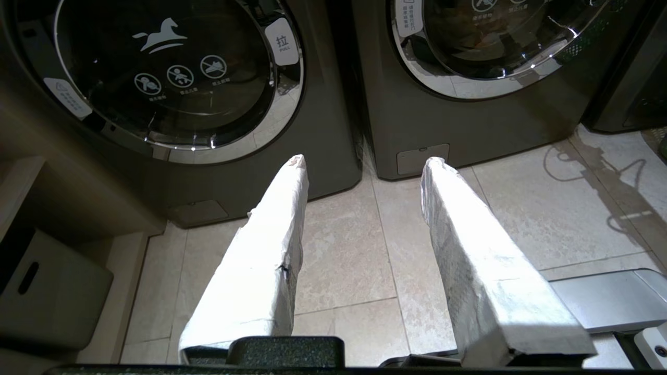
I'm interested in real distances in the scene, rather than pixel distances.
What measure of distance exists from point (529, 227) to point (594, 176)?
27.8 cm

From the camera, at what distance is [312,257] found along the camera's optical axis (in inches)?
41.54

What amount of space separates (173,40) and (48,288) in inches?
28.94

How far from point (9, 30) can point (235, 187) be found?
1.926 ft

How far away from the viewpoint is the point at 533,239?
0.943 metres

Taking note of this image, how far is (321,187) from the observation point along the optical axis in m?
1.112

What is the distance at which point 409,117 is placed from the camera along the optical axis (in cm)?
91.9

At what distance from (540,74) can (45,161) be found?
1.302 m

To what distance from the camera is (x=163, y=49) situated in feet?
2.227

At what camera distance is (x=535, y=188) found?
103.2cm

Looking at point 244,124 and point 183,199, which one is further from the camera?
point 183,199

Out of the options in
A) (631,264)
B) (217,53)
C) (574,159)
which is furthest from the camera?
(574,159)

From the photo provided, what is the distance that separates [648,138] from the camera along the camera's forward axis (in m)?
1.050

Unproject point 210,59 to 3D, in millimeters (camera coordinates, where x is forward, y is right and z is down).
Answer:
(708, -262, -276)

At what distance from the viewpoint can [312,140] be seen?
0.941m

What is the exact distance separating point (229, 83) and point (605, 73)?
3.251 ft

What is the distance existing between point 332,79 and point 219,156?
0.362 meters

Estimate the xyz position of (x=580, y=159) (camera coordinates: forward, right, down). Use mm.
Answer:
(1058, 778, -95)

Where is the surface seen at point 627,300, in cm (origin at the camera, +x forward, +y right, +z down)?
(57.7, 50.7, 19.2)

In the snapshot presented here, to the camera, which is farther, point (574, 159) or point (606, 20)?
point (574, 159)

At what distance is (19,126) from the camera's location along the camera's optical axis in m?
0.784

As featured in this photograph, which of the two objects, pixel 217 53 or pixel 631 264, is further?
pixel 631 264

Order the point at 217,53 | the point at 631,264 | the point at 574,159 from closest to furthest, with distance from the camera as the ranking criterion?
the point at 217,53 < the point at 631,264 < the point at 574,159
